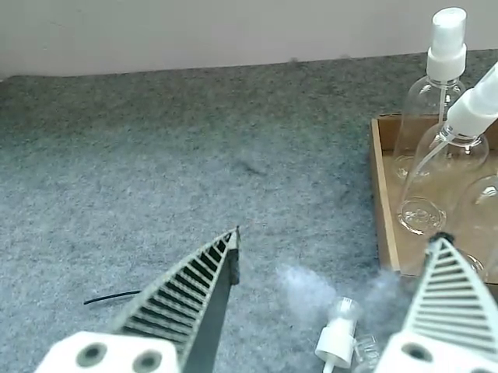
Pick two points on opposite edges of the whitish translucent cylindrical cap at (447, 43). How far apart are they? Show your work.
True span ≈ 2.2 cm
Endpoints: (431, 42), (465, 45)
Span in pixels = √((465 − 431)² + (45 − 42)²) = 34 px
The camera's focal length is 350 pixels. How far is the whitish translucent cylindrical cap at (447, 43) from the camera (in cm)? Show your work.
Distance from the camera = focal length × true span / span in pixels = 350 × 2.2 / 34 = 22.6 cm
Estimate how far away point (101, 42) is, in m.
0.473
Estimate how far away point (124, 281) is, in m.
0.297
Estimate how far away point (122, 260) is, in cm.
30.9
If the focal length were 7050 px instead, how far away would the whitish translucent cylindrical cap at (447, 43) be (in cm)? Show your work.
Distance from the camera = focal length × true span / span in pixels = 7050 × 2.2 / 34 = 456.2 cm
